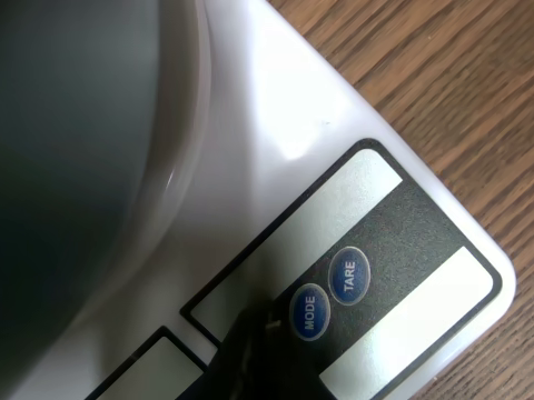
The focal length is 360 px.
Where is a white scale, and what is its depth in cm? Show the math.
Location: (303, 183)
Opposite edges: (157, 208), (471, 343)
Size in pixels = √((471 - 157)² + (343 - 208)²) = 342 px
Physical size ≈ 9.2 cm
Depth = focal length × physical size / size in pixels = 360 × 9.2 / 342 = 9.7 cm
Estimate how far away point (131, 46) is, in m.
0.094
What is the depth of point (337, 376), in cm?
9.7
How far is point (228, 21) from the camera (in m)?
0.092
